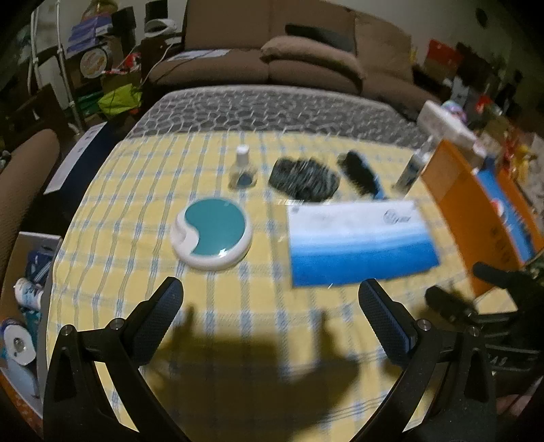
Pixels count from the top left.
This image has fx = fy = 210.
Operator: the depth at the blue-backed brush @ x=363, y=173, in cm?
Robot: 25.5
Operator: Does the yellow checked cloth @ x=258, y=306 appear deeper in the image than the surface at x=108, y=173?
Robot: no
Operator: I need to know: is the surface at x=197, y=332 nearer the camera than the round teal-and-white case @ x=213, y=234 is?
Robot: yes
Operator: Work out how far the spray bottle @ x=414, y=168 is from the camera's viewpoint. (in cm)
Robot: 22.6
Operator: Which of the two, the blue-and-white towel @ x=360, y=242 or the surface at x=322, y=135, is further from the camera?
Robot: surface at x=322, y=135
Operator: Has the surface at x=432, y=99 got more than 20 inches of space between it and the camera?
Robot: yes
